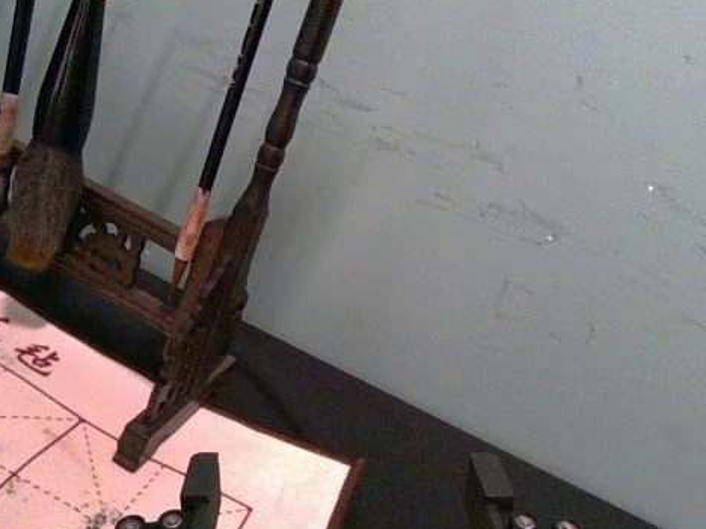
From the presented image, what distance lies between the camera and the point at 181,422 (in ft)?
1.049

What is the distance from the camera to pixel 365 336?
429mm

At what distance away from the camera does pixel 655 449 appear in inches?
15.95

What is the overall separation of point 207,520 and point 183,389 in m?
0.174

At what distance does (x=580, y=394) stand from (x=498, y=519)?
28.8cm

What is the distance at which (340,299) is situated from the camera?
0.425 metres

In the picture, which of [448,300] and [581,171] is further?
[448,300]

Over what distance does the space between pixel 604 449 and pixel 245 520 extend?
10.20 inches

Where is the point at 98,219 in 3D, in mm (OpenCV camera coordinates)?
(-137, -24, 311)

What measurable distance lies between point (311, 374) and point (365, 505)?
11.4 cm

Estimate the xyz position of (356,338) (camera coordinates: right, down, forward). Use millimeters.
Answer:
(2, 54, 431)

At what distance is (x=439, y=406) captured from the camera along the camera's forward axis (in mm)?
430

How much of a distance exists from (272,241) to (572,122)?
0.210 metres

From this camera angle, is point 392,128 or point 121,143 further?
point 121,143

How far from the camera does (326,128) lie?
396 mm

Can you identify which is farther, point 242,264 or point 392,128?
point 392,128

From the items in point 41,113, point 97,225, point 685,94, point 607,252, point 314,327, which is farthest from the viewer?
point 314,327

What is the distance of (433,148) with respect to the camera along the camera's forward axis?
0.384 meters

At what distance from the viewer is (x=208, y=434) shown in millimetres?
325

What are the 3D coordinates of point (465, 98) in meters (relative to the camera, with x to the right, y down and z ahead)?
(0.068, -0.102, 0.372)

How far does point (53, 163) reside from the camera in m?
0.279

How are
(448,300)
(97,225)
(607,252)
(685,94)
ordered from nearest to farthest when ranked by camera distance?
1. (97,225)
2. (685,94)
3. (607,252)
4. (448,300)

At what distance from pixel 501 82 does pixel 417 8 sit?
6.8cm
